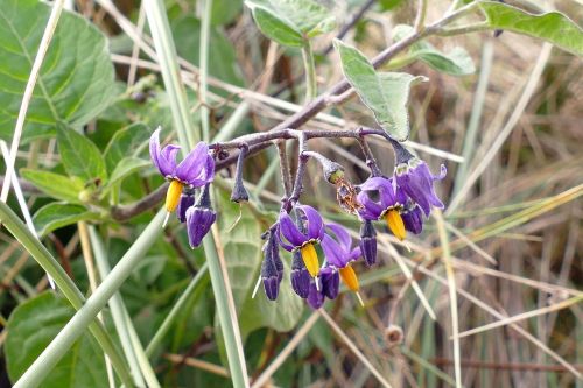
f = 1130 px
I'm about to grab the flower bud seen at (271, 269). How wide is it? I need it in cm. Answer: 0.5 cm
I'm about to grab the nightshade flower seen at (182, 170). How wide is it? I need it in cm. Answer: 1.5 cm
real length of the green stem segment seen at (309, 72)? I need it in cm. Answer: 1.5 cm
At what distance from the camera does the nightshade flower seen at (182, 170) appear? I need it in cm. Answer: 24.8 cm
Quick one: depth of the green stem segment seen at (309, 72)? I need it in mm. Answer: 293 mm
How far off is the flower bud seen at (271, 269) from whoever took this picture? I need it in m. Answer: 0.255 m
